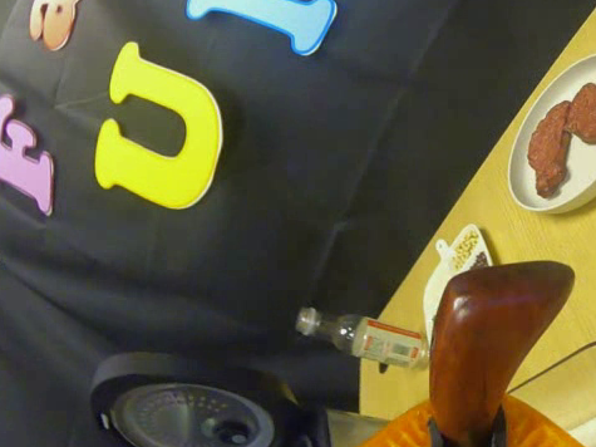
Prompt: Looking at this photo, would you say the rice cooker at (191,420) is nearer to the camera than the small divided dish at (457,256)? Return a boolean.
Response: true

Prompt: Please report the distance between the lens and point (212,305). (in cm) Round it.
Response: 100 cm

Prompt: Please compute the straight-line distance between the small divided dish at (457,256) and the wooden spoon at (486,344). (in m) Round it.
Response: 0.50 m

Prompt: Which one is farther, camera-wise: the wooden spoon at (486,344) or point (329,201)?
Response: point (329,201)

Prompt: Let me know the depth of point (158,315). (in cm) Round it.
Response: 105 cm

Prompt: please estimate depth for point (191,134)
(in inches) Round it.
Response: 32 in

